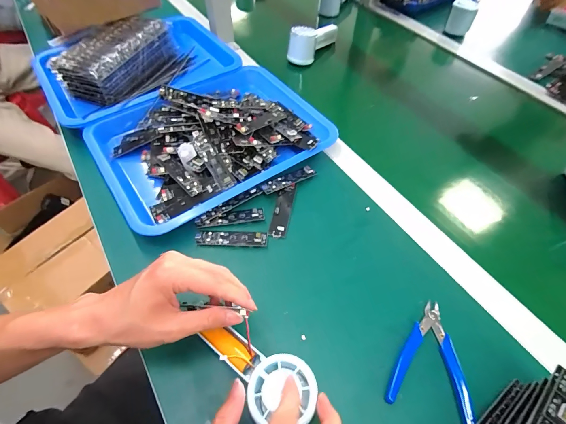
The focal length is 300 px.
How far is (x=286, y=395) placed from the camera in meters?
0.226

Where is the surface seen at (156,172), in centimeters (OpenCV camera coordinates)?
(-17.1, -5.3, 41.1)

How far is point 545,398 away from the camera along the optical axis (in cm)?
25.3

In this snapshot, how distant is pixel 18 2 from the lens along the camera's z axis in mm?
838

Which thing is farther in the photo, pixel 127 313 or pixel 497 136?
pixel 497 136

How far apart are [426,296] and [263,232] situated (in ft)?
0.697

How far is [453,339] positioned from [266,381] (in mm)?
212

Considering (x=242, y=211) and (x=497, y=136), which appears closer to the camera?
(x=242, y=211)

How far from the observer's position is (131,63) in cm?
53.7

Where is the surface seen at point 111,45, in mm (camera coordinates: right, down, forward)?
(-301, -294, 536)

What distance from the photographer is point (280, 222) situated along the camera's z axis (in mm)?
412

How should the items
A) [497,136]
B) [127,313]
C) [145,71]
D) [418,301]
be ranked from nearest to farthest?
1. [127,313]
2. [418,301]
3. [145,71]
4. [497,136]

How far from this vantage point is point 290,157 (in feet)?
1.477

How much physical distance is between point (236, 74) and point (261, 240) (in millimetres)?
354

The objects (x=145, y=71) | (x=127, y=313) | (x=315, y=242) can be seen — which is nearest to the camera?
(x=127, y=313)

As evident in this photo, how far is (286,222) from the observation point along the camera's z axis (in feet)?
1.353

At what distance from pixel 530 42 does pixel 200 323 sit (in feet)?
3.555

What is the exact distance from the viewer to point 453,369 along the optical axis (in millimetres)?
313

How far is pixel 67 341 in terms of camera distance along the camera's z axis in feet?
0.816

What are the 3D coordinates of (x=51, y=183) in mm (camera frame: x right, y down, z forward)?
(-806, -99, 1062)

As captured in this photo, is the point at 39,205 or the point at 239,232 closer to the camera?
the point at 239,232

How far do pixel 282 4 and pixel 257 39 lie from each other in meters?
0.188

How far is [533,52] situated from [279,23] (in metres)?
0.965
